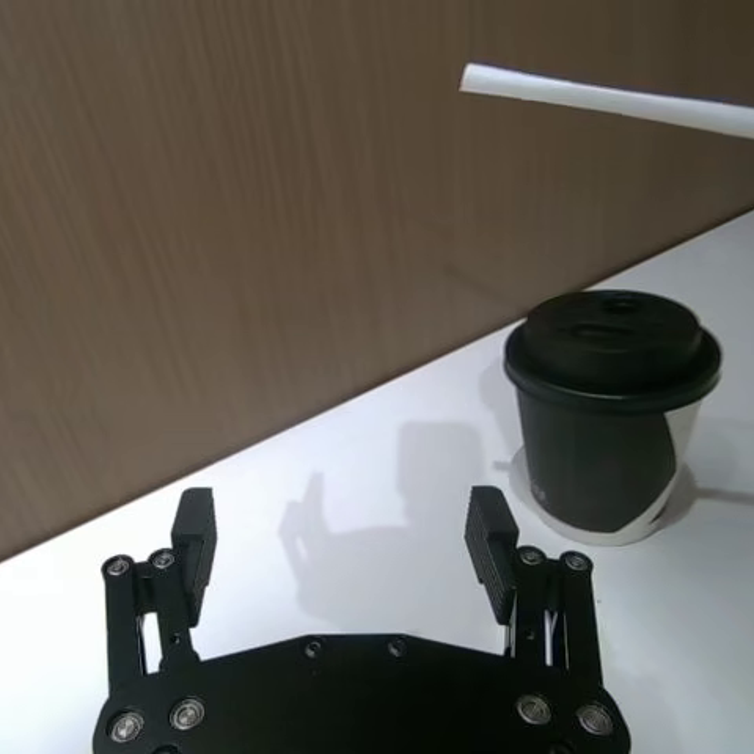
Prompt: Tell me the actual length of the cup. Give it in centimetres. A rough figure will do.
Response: 12 centimetres

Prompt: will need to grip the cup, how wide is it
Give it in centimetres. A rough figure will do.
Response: 8 centimetres

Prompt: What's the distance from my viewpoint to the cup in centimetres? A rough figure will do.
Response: 24 centimetres

